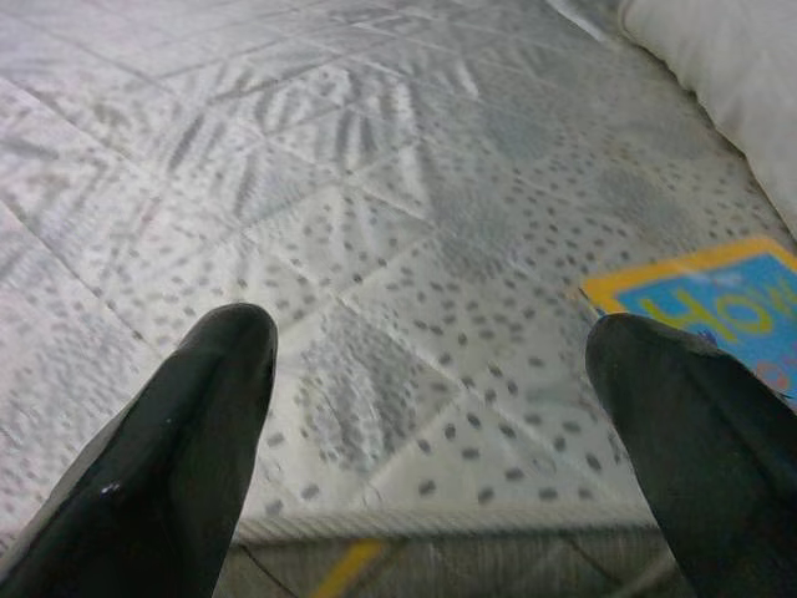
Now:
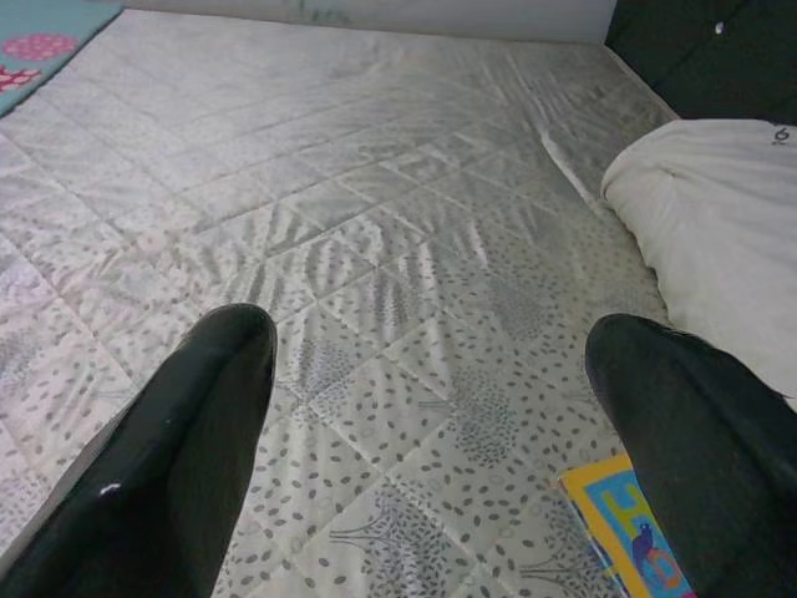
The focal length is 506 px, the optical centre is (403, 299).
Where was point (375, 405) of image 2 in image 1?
[329, 228]
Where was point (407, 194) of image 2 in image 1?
[383, 45]
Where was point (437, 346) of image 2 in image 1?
[414, 170]
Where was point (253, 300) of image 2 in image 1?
[186, 143]
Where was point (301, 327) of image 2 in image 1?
[243, 161]
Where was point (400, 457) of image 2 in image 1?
[358, 278]
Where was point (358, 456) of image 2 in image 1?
[301, 280]
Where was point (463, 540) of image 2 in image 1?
[442, 362]
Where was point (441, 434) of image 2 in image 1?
[415, 252]
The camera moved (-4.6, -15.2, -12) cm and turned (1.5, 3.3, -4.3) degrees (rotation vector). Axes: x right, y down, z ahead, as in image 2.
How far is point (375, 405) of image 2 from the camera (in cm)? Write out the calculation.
Same point in image 1: (329, 228)
Lens distortion: small
With the camera's turn undone = (329, 228) rotated by (-1.5, -3.3, 4.3) degrees = (304, 234)
Disparity in y = 234 - 405 = -171 px
Pixels from centre = 234 - 299 = -65 px
Depth = (focal length * move down - pixels from centre * move ahead) / disparity = (506 * (-15.2) - (-65) * (-12)) / (-171) = (-7691.2 - 780) / (-171) = -8471.2 / (-171) = 49.5 cm
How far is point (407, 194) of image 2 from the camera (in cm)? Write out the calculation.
Same point in image 1: (383, 45)
Lens distortion: small
With the camera's turn undone = (383, 45) rotated by (-1.5, -3.3, 4.3) degrees = (373, 59)
Disparity in y = 59 - 194 = -135 px
Pixels from centre = 59 - 299 = -240 px
Depth = (focal length * move down - pixels from centre * move ahead) / disparity = (506 * (-15.2) - (-240) * (-12)) / (-135) = (-7691.2 - 2880) / (-135) = -10571.2 / (-135) = 78.3 cm
